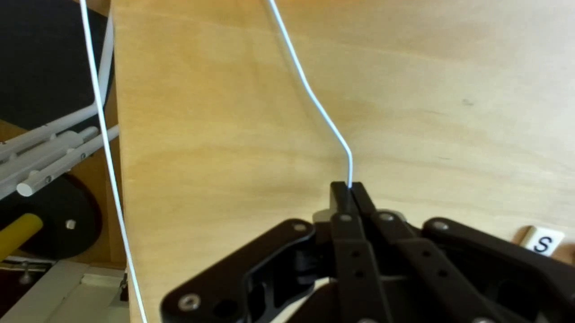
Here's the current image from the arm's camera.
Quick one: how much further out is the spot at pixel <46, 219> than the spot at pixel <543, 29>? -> roughly 890 mm
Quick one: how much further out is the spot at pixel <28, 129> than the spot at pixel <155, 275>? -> roughly 726 mm
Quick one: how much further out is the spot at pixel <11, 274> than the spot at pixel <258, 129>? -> roughly 939 mm
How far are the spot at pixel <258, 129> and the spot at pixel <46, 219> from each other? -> roughly 1169 mm
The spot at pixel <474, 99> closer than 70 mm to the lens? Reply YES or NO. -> NO
